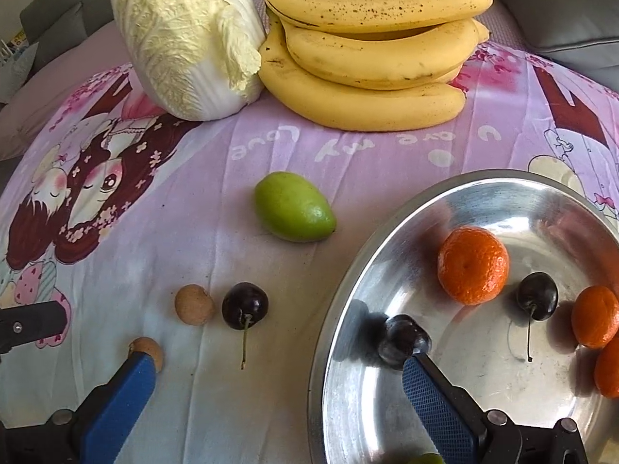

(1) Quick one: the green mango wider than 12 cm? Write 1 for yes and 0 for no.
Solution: 0
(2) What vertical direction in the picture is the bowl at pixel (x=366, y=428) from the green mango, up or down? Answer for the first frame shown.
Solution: down
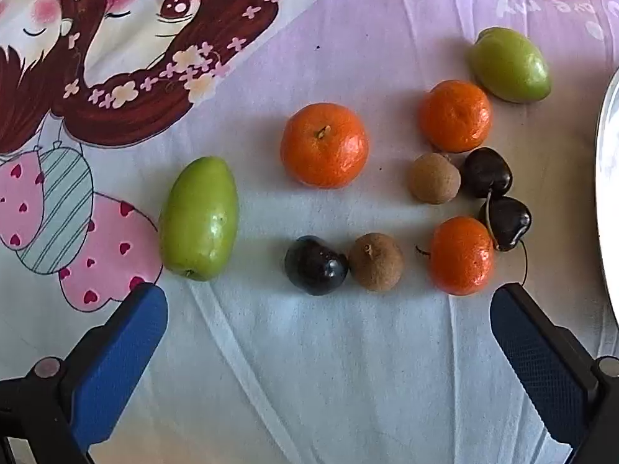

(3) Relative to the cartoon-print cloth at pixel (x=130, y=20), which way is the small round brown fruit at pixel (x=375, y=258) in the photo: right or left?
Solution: right
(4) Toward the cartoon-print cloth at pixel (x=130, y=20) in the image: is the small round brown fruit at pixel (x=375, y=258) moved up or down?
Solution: up
